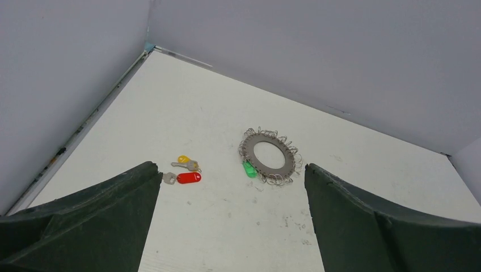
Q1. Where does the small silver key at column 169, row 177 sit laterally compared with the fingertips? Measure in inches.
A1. Maybe 5.2 inches left.

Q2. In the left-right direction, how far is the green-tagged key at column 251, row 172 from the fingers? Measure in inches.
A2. Approximately 1.2 inches right.

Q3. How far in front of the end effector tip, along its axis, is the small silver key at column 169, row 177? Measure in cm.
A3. It's 15.9 centimetres.

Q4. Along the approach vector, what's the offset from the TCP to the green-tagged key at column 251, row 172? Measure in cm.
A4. That'd be 20.4 centimetres.

